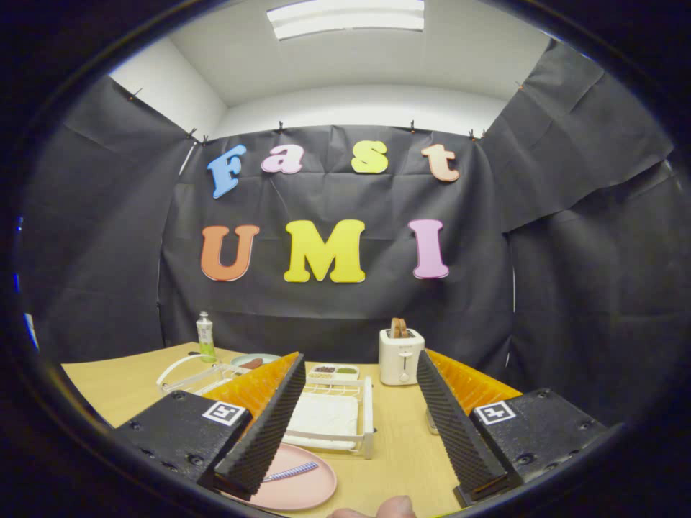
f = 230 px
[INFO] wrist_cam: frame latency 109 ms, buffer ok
**Question:** Seen from the camera, which is farther off, the white toaster @ (401, 357) or the pale dish @ (251, 357)? Tell me briefly.
**Answer:** The pale dish lies farther out.

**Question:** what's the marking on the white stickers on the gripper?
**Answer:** The stickers have a black square marker printed on them, like a fiducial tag.

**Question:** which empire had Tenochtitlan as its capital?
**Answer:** The Aztec Empire

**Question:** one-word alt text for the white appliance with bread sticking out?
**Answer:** Toaster

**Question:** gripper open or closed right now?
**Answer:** Open, jaws wide apart

**Question:** Quick check: how far is the white dish rack @ (335, 417) from the small divided tray @ (333, 371)? Tell me briefly.
**Answer:** It's about 32.0 cm.

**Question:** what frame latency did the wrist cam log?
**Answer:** The log shows a frame latency of 109 ms.

